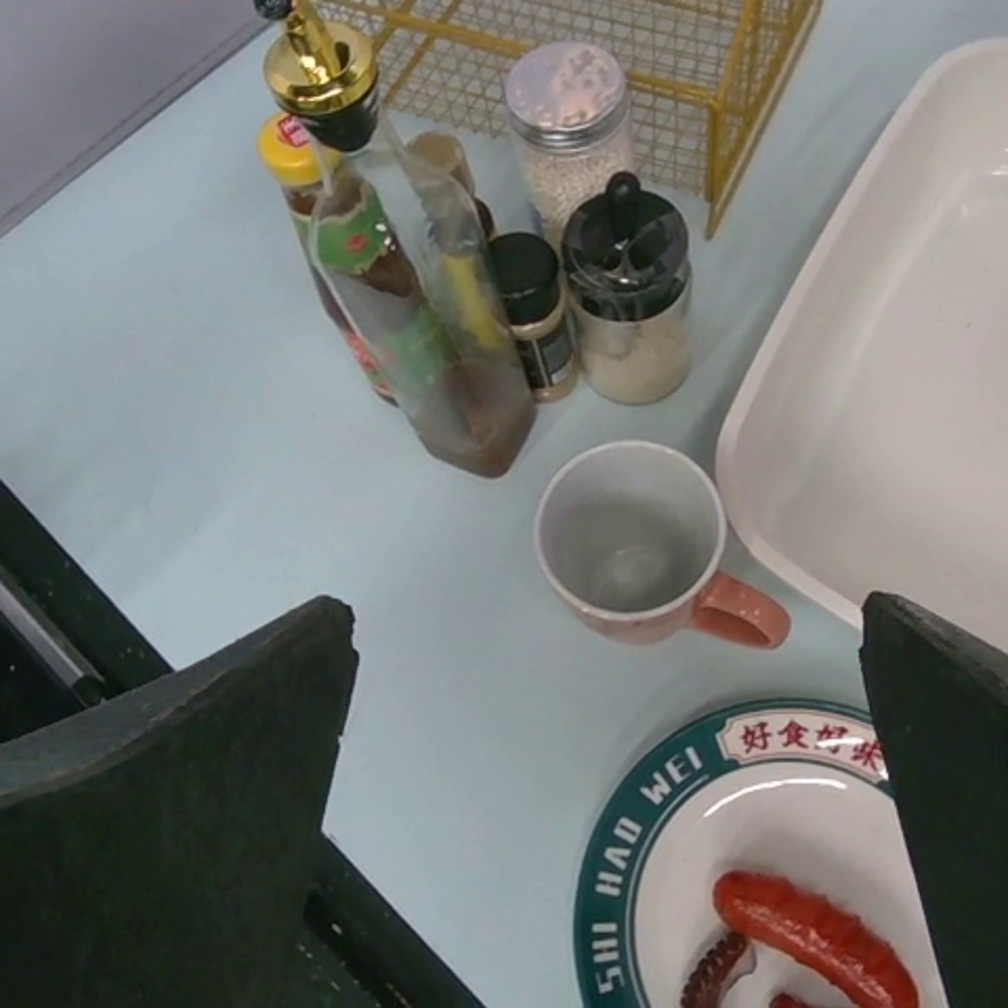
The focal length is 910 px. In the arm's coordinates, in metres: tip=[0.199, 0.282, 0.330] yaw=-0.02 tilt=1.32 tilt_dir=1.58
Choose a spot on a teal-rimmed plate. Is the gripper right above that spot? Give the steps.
Teal-rimmed plate: pixel (759, 792)
Spot straight below the gripper: (672, 811)
Offset right in the image ≈ 0.042 m
Offset up in the image ≈ 0.009 m
Image right, in the arm's axes = (cos(yaw), sin(yaw)) = (cos(-0.02), sin(-0.02)) = (1.000, -0.020)
Image up, in the arm's axes = (-sin(yaw), cos(yaw)) = (0.020, 1.000)
Move = offset right · image right + offset up · image up = 0.042 · (1.000, -0.020) + 0.009 · (0.020, 1.000) = (0.042, 0.008) m
Target = tip + move = (0.199, 0.282) + (0.042, 0.008) = (0.241, 0.290) m
Length of the move = √(0.042² + 0.008²) = 0.043 m
Lined up (within 0.02 m)? 0.043 ≥ 0.02, so no
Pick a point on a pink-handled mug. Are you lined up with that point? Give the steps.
Pink-handled mug: pixel (628, 523)
Spot straight below the gripper: (672, 811)
Offset right in the image ≈ -0.017 m
Offset up in the image ≈ 0.134 m
Image right, in the arm's axes = (cos(yaw), sin(yaw)) = (cos(-0.02), sin(-0.02)) = (1.000, -0.020)
Image up, in the arm's axes = (-sin(yaw), cos(yaw)) = (0.020, 1.000)
Move = offset right · image right + offset up · image up = -0.017 · (1.000, -0.020) + 0.134 · (0.020, 1.000) = (-0.014, 0.134) m
Target = tip + move = (0.199, 0.282) + (-0.014, 0.134) = (0.185, 0.416) m
Length of the move = √((-0.014)² + 0.134²) = 0.135 m
Lined up (within 0.02 m)? 0.135 ≥ 0.02, so no
